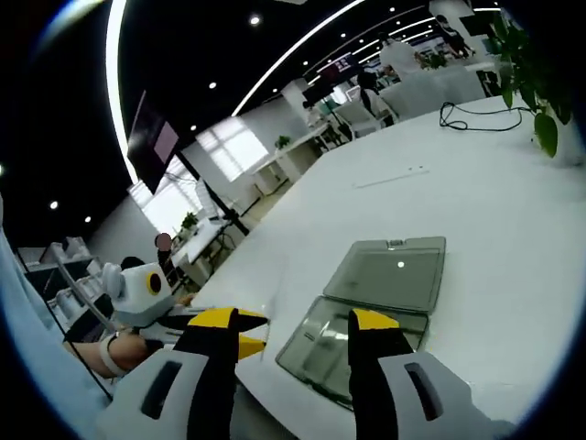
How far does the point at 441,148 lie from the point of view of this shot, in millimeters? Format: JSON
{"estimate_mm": 401}
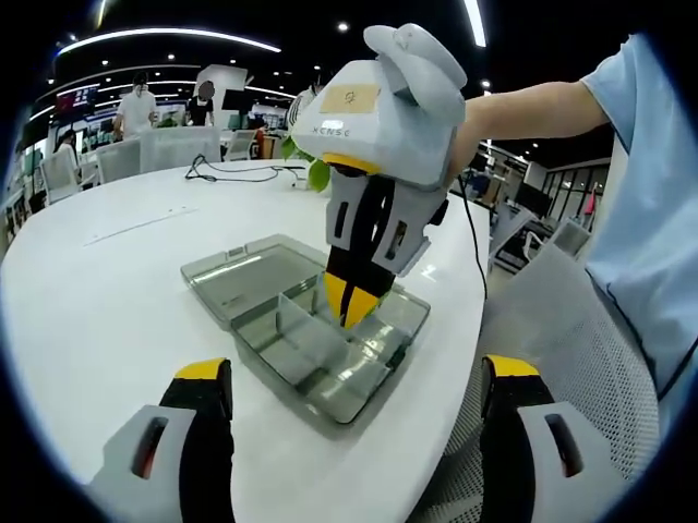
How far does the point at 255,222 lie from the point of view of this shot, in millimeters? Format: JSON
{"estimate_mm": 417}
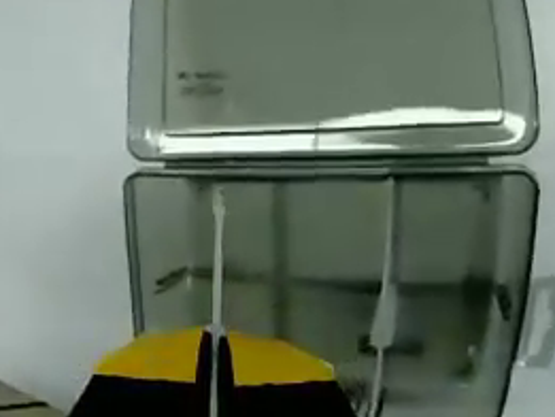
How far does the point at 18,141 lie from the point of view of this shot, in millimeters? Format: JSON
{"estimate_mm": 262}
